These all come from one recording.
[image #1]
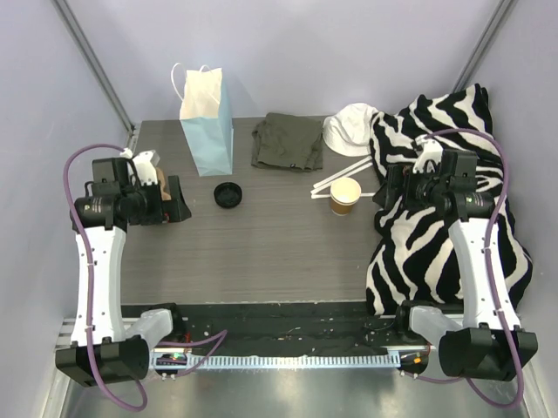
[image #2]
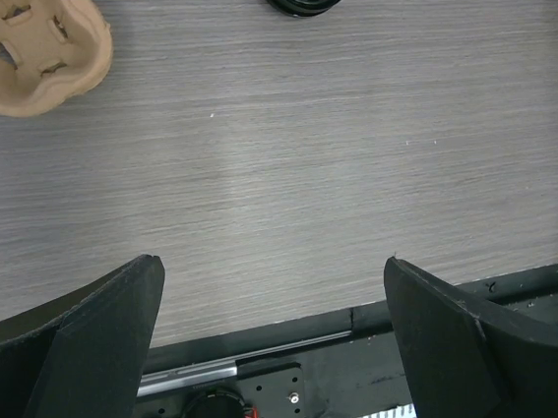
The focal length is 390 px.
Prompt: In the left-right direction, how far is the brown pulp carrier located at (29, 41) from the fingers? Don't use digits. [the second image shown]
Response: eight inches to the left

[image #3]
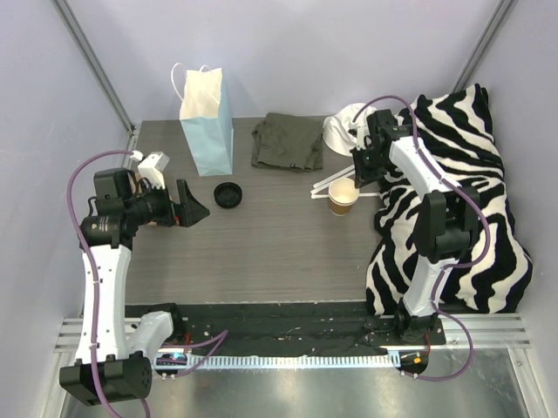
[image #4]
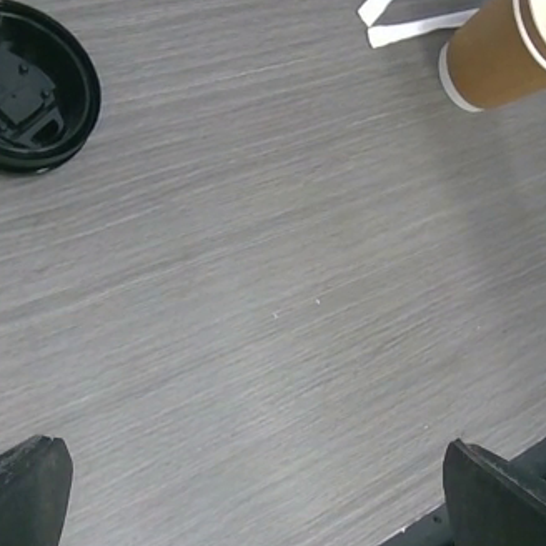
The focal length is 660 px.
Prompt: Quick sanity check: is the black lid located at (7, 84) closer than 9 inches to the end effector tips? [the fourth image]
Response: no

